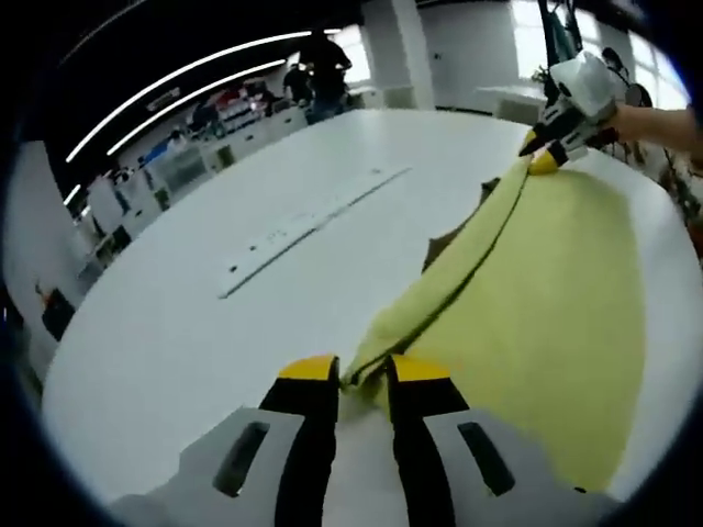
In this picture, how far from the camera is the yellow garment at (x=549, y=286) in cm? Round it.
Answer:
I'd say 13 cm.
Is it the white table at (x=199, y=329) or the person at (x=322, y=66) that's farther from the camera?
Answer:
It's the person.
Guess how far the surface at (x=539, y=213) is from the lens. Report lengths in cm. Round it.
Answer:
19 cm.
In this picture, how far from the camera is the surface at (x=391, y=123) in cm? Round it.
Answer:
It's roughly 54 cm from the lens.
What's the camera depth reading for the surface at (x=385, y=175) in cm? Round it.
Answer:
Roughly 31 cm.
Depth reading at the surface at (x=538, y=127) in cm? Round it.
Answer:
Roughly 22 cm from the viewpoint.
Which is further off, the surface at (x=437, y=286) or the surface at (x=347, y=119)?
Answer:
Farther: the surface at (x=347, y=119)
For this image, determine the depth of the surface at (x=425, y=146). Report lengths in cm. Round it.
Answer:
Approximately 37 cm.
